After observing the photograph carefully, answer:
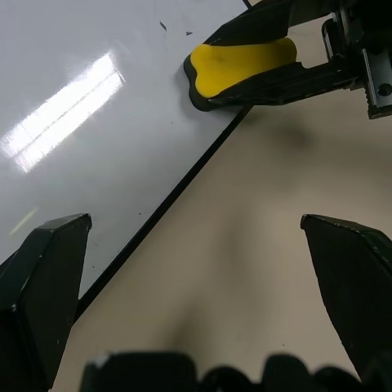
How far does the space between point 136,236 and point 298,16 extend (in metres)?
0.149

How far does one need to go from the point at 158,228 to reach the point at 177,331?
5.4 centimetres

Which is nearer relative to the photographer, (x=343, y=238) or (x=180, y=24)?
(x=343, y=238)

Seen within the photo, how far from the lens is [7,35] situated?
134 millimetres

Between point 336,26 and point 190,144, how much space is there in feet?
0.317

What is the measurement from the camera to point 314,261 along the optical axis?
10.0cm

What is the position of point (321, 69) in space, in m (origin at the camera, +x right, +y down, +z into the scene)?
(0.063, -0.064, 0.167)

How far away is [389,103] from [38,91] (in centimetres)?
16.3

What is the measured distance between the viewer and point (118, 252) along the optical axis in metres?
0.151

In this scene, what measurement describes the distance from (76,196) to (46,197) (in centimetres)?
1.3

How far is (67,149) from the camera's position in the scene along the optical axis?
14.4cm

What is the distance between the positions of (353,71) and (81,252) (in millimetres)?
153

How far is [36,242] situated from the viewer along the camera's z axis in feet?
0.228

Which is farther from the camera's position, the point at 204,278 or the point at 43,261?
the point at 204,278

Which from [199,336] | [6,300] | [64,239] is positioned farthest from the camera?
[199,336]

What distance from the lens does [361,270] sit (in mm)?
77

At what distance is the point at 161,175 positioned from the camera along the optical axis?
0.563 ft

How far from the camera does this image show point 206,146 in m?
0.192

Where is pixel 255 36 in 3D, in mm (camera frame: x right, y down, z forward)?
(33, -89, 183)

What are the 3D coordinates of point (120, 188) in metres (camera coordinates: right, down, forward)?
(-0.037, -0.004, 0.156)

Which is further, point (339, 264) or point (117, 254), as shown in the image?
point (117, 254)

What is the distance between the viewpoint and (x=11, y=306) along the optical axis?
5.5 cm

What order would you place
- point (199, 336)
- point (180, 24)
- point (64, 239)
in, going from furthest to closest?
point (180, 24) → point (199, 336) → point (64, 239)
